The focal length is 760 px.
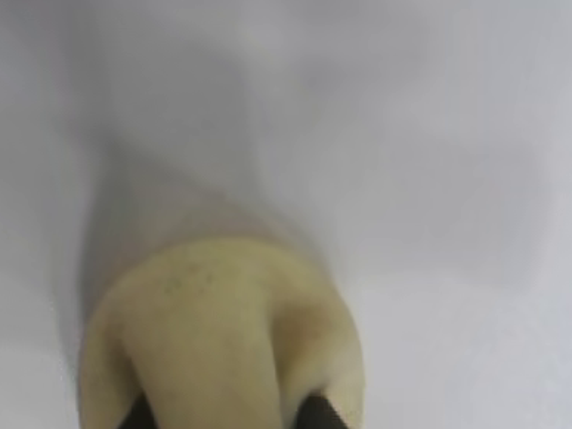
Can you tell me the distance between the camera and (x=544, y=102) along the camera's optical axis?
13.3 centimetres

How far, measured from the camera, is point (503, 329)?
0.150m

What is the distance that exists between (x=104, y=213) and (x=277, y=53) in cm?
4.2

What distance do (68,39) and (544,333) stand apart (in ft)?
0.342

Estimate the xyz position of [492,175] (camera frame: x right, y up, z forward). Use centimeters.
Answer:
(3.7, 0.7, 13.8)

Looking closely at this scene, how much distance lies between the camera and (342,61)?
0.130m

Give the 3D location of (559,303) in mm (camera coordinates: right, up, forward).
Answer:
(52, -17, 148)

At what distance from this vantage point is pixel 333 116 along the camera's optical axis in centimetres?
13.4

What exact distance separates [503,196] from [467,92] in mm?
21

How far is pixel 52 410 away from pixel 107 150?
0.058 metres

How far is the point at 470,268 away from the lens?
0.475ft

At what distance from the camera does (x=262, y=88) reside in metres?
0.131

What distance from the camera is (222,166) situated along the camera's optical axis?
0.443ft

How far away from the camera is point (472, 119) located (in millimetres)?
134

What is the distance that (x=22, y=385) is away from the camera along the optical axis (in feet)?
0.490

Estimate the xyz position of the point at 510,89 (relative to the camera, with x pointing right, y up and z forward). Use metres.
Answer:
(0.038, 0.021, 0.132)

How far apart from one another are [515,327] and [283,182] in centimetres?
5.4
